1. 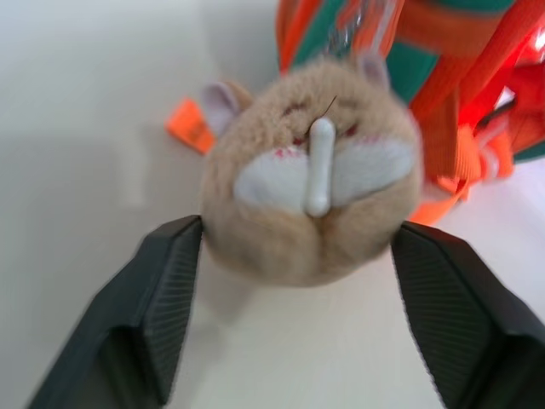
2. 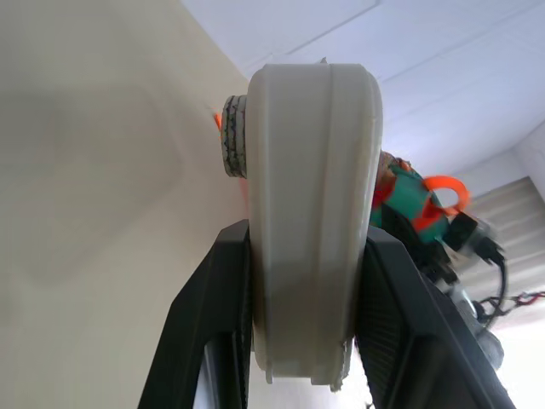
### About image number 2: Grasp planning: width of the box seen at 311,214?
25 millimeters

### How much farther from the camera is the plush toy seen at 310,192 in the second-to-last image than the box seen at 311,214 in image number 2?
21 millimeters

